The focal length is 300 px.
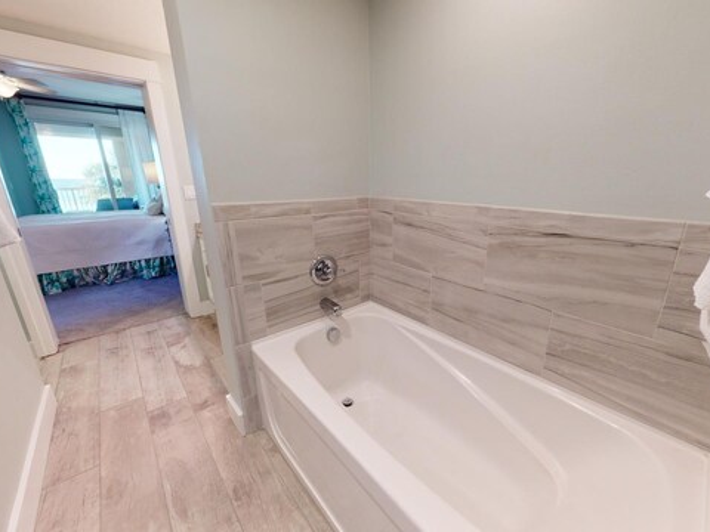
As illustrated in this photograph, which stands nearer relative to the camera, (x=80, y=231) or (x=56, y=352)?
(x=56, y=352)

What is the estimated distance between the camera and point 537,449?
1.03 m

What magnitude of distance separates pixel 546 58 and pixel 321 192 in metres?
1.06

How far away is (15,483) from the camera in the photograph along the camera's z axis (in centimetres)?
124

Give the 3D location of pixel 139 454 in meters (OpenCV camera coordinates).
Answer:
(-0.95, 0.86, 1.50)

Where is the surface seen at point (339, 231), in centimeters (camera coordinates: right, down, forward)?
(-6, -19, 164)

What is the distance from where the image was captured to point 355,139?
5.22 feet

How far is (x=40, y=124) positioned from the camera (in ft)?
18.0

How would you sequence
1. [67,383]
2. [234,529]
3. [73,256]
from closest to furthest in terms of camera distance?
[234,529]
[67,383]
[73,256]

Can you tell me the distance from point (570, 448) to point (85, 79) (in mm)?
3563

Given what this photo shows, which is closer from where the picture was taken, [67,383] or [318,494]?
[318,494]

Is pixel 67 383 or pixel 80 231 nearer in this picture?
pixel 67 383

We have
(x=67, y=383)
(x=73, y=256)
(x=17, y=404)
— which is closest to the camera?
(x=17, y=404)

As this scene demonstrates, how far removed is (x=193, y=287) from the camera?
290 cm

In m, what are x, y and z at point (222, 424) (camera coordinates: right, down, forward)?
(-0.65, 0.82, 1.63)

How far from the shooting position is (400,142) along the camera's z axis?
1.48 meters

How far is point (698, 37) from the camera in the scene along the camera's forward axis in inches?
24.0

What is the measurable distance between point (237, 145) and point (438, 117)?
33.7 inches

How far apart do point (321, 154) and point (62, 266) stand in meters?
3.37

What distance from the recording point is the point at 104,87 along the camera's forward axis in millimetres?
4367

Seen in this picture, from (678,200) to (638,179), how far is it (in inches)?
4.3

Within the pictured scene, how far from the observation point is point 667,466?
28.4 inches

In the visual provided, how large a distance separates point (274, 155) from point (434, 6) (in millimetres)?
912
